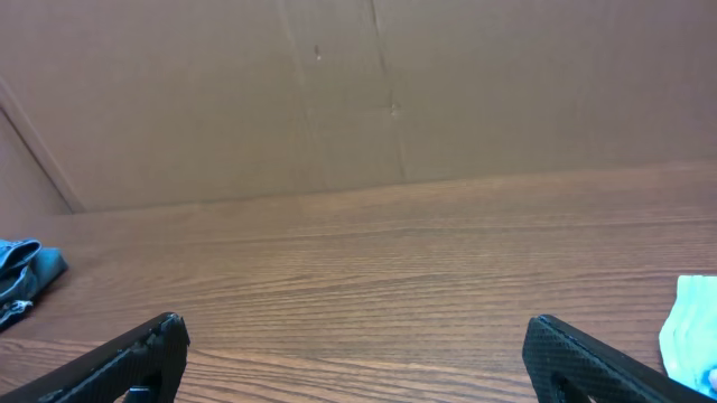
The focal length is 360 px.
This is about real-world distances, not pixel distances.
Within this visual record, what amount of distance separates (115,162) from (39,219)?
320mm

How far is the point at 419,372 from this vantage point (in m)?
0.295

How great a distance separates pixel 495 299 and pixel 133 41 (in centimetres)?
71.3

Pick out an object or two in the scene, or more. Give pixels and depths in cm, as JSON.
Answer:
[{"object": "brown wall", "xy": [359, 91], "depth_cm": 58.4}]

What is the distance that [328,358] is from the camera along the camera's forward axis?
32.8 cm

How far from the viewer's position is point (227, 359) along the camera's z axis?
35.2cm

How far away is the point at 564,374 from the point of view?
0.078m

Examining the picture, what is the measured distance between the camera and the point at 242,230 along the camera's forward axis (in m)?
0.610

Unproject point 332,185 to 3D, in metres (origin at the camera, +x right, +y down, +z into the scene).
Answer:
(-0.043, -0.028, 0.680)

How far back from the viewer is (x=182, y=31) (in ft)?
1.998

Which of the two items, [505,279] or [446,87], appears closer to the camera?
[505,279]

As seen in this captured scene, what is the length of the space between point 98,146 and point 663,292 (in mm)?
974

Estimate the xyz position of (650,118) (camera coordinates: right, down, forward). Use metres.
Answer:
(0.408, -0.114, 0.498)

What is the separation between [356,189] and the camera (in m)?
0.661

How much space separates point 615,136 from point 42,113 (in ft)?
3.577

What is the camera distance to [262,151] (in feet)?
2.243

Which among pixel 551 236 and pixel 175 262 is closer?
pixel 551 236

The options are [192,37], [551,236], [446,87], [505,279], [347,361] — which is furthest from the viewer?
[192,37]
